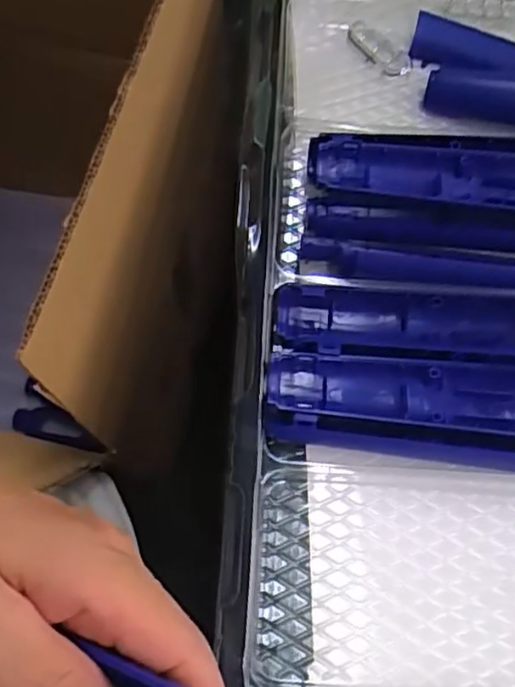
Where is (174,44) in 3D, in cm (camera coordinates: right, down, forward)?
(-5.2, -18.8, 40.5)

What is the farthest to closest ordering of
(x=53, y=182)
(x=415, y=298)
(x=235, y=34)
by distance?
(x=235, y=34)
(x=53, y=182)
(x=415, y=298)

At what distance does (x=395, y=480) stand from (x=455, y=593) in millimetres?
62

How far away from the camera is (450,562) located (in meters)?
0.312

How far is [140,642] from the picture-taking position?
19.8 centimetres

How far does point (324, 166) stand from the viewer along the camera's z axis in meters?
0.362

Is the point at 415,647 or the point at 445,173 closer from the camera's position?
the point at 415,647

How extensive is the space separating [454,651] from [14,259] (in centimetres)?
65.5

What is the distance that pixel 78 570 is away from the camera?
195 mm

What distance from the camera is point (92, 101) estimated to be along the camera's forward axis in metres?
0.683

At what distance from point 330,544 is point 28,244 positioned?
23.05 inches

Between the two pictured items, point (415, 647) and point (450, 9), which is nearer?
point (415, 647)

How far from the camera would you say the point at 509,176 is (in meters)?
0.363

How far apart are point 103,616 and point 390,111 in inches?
13.47

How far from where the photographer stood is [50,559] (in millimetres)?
194

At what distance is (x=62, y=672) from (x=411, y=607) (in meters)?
0.184

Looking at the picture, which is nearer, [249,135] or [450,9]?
[249,135]

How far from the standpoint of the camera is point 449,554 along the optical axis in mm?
314

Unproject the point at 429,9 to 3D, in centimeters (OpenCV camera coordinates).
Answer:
(11.4, -22.0, 42.3)

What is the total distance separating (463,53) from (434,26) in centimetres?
3.1

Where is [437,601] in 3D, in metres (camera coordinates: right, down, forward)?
(0.090, 0.129, 0.306)

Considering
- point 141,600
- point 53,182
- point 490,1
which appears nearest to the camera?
point 141,600

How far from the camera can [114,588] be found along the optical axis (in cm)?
19.6
